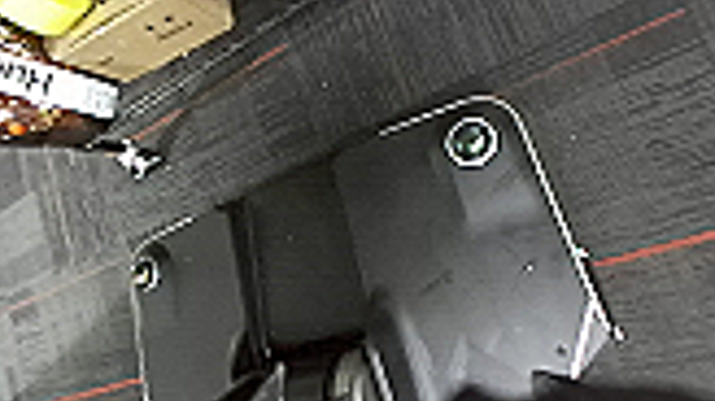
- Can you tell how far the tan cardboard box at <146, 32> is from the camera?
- Approx. 59.8 centimetres
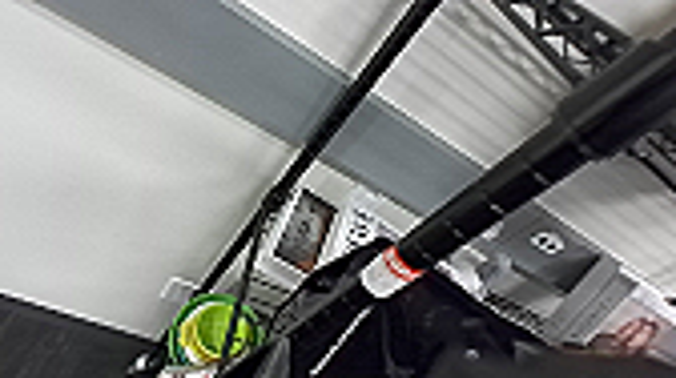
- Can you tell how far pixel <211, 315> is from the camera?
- Approx. 71.3 centimetres
